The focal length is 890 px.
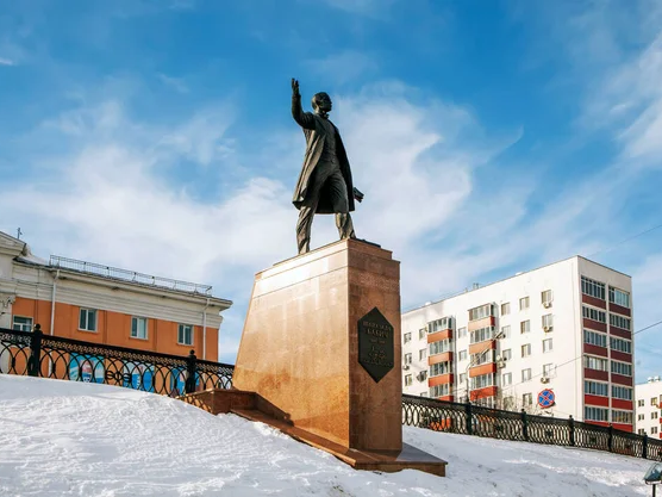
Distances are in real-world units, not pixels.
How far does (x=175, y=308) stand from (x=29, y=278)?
703 cm

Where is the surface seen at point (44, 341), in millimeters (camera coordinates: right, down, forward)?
(-4742, 1538, 14766)

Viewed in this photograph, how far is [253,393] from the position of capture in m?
12.0

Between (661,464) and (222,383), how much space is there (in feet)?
25.3

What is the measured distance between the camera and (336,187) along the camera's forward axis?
12665mm

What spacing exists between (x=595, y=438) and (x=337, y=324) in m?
15.9

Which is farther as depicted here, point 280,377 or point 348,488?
point 280,377

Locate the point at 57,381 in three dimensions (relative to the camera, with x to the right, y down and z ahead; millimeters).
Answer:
(-3574, 1744, 11664)

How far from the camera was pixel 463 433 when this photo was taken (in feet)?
63.7

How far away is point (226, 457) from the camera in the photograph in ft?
29.4

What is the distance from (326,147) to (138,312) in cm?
2944

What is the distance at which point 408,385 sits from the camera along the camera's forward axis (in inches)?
2817

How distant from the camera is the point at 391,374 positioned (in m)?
11.1

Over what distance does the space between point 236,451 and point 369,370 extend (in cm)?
224

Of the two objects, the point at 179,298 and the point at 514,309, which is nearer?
the point at 179,298

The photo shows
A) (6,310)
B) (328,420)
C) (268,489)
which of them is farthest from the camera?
(6,310)

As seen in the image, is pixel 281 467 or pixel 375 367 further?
pixel 375 367

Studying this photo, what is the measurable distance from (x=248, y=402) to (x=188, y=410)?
4.21ft

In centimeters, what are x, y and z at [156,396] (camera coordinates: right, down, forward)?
(-220, 186, 1127)

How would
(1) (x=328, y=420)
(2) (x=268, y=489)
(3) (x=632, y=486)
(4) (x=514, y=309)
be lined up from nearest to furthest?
(2) (x=268, y=489) → (1) (x=328, y=420) → (3) (x=632, y=486) → (4) (x=514, y=309)

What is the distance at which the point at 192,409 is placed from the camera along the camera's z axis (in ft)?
35.8

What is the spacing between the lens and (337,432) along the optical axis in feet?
34.6

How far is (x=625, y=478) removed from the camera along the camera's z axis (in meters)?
13.2
